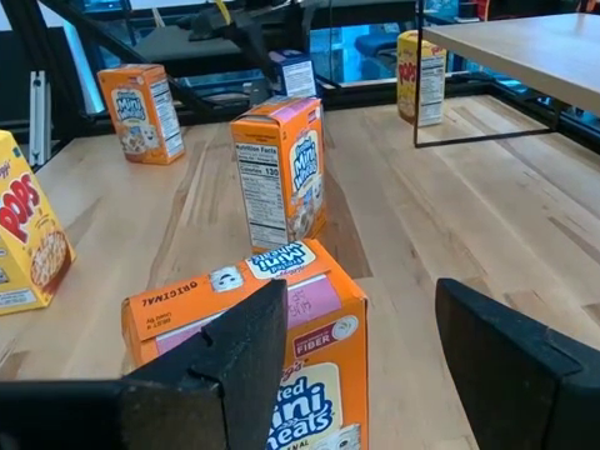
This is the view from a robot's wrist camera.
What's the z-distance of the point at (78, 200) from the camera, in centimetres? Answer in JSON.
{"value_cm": 49.4}
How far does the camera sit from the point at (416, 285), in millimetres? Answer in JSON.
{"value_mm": 308}
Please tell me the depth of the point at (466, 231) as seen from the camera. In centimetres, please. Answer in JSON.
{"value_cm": 36.0}
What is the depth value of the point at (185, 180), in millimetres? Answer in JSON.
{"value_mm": 514}
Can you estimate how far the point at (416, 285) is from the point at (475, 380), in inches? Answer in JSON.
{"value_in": 9.2}
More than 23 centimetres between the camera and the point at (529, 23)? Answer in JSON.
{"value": true}
